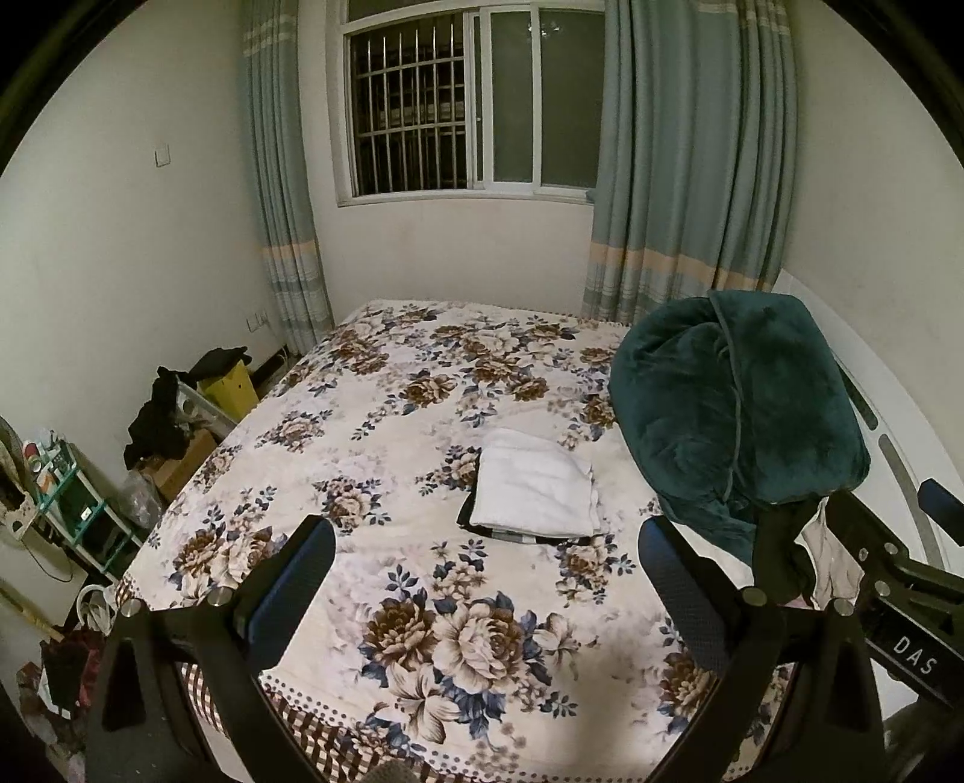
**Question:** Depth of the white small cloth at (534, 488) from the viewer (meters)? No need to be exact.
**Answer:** Roughly 0.75 m from the viewpoint.

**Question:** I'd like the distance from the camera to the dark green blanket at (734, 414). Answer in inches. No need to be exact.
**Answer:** 32 in.

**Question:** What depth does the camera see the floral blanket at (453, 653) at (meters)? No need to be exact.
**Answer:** 0.58 m, roughly.

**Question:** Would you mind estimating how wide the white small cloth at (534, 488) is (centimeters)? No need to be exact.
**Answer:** 26 cm

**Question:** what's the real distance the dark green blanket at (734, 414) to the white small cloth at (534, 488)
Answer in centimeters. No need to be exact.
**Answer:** Around 58 cm.

